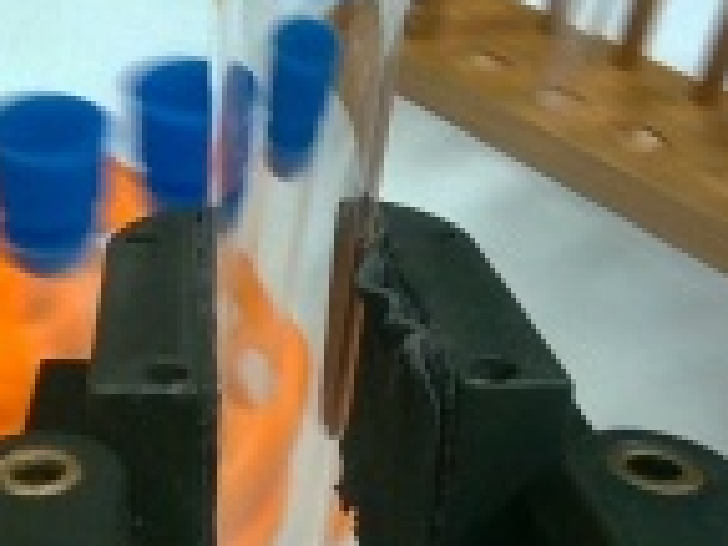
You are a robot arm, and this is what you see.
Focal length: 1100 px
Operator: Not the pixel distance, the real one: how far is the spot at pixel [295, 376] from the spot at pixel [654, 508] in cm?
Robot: ~2.7 cm
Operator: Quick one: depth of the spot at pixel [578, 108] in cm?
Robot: ~36.0 cm
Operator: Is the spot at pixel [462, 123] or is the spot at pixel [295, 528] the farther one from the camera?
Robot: the spot at pixel [462, 123]
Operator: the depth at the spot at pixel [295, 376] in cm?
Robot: ~8.4 cm
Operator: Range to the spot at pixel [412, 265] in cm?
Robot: ~9.1 cm
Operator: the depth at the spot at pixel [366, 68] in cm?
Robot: ~7.0 cm
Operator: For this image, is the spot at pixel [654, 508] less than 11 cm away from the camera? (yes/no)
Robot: yes
